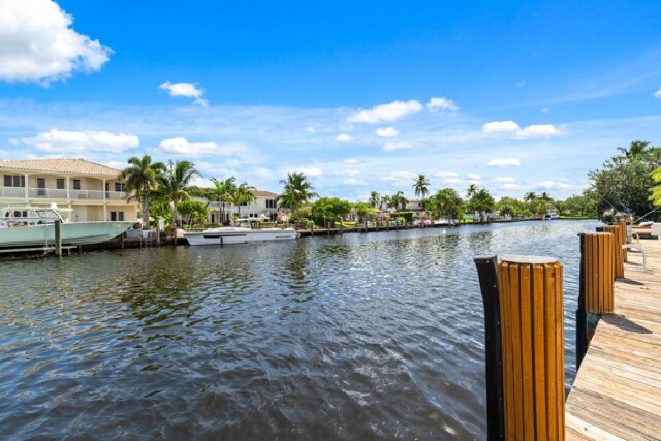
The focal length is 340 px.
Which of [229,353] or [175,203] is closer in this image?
[229,353]

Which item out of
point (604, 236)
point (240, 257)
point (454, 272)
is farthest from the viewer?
point (240, 257)

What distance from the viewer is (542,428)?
2521mm

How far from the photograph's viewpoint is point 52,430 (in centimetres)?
525

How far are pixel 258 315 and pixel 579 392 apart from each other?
9136 mm

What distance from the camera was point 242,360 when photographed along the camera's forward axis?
24.9 feet

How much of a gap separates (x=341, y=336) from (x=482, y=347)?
3.51 metres

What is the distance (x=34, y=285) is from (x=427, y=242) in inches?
1453

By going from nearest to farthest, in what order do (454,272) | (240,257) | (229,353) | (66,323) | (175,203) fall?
(229,353) < (66,323) < (454,272) < (240,257) < (175,203)

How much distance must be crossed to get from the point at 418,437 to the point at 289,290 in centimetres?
1061

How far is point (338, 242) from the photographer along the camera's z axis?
42062 millimetres

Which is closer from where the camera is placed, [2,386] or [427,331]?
[2,386]

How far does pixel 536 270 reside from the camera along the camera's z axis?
240 centimetres

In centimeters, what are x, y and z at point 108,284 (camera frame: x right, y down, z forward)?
(-1089, 314, 1644)

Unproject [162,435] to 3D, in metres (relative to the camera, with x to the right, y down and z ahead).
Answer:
(-2.55, 3.25, 5.08)

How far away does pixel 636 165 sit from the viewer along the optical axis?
3553 centimetres

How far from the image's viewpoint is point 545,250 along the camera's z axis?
30.8 metres

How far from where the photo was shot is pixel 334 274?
1906cm

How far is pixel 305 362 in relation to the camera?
7457mm

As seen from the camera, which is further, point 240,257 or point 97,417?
point 240,257

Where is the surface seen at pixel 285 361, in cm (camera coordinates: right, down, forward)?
(-100, 316, 751)

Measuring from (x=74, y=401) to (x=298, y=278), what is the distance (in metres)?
12.3

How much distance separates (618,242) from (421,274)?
10035 mm
